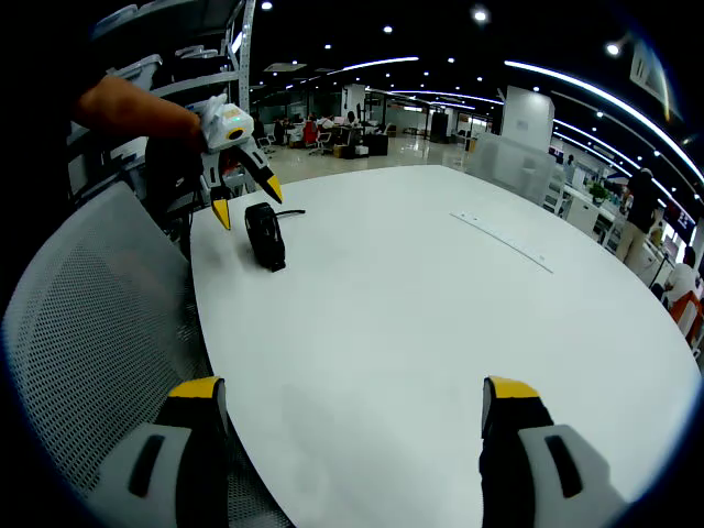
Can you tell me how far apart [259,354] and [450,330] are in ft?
0.748

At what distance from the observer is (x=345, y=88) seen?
16.013 ft

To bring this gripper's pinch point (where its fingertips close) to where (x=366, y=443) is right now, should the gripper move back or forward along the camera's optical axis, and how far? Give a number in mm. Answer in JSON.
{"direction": "forward", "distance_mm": 36}

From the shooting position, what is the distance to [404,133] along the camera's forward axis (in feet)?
17.922

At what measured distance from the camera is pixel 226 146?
0.268 meters

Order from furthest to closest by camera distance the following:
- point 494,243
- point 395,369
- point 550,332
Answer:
point 494,243
point 550,332
point 395,369

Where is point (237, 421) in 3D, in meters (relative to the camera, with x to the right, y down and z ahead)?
(-0.112, 0.141, 0.165)

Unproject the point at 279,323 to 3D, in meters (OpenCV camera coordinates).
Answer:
(-0.092, 0.063, 0.266)

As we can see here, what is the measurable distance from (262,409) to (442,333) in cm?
21.9

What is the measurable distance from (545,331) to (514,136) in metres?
5.390

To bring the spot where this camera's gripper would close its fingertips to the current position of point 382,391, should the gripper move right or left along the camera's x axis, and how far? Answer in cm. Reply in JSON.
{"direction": "right", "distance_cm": 2.2}

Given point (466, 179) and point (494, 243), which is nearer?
point (494, 243)

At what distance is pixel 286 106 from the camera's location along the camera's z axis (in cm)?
504.9

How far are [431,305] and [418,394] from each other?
0.432 ft

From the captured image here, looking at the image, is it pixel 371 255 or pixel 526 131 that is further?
pixel 526 131

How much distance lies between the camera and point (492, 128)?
4246 mm

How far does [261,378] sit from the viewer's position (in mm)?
206

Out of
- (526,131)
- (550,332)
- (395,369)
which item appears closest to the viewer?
(395,369)

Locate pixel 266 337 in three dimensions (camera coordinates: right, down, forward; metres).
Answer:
(-0.103, 0.076, 0.249)

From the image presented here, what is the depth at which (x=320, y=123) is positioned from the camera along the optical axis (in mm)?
4242

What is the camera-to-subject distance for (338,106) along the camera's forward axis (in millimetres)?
5296

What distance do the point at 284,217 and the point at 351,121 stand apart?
4908 mm

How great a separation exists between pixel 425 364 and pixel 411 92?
7111 mm

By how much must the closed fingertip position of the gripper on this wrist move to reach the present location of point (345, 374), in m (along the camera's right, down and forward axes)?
(-0.014, 0.042, 0.094)

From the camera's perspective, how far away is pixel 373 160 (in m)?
4.219

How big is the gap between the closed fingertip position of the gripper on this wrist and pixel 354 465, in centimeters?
10.3
